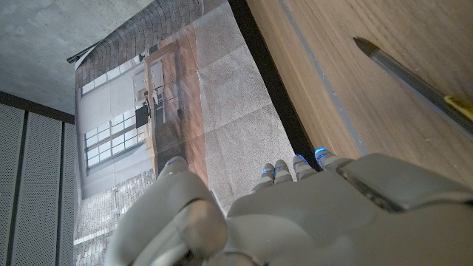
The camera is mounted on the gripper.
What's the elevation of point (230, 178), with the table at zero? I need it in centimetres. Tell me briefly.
Relative to the table, the height of point (230, 178) is 24.6 cm.
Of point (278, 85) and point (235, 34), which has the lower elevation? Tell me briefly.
Of point (278, 85) and point (235, 34), point (278, 85) is lower.
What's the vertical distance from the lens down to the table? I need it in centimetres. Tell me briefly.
The camera is 11.9 cm above the table.
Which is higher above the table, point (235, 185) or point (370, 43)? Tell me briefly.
The one that's higher is point (235, 185).
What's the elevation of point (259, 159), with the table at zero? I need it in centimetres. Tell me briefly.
Relative to the table, the height of point (259, 159) is 14.9 cm.
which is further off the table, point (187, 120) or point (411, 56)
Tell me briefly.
The one that's higher is point (187, 120).
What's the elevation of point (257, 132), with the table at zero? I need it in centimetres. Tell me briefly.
Measured up from the table, point (257, 132) is at 12.9 cm.
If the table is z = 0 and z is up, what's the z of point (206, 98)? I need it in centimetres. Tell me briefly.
Relative to the table, the height of point (206, 98) is 25.7 cm.
